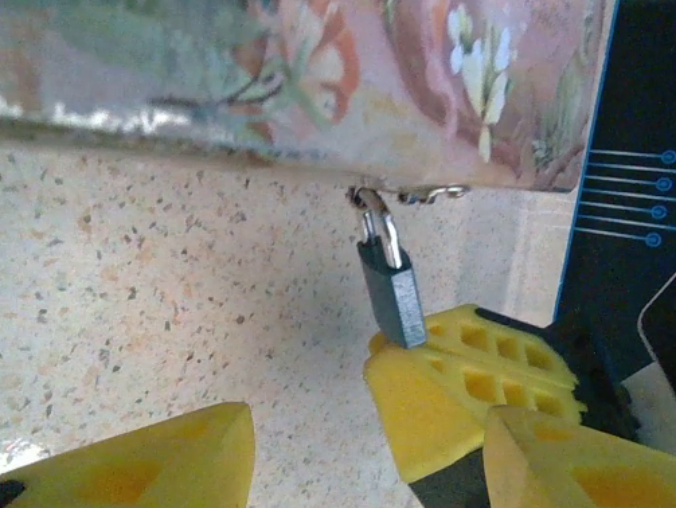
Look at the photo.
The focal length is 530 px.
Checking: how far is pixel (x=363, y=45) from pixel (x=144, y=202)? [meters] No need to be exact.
around 0.09 m

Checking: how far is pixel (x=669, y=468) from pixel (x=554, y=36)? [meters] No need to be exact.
around 0.12 m

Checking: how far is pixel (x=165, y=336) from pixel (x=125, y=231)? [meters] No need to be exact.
around 0.04 m

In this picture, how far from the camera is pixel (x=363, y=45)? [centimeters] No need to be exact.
around 8 cm

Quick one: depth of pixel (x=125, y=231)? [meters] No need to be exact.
around 0.15 m

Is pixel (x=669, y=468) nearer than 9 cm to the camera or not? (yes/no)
yes

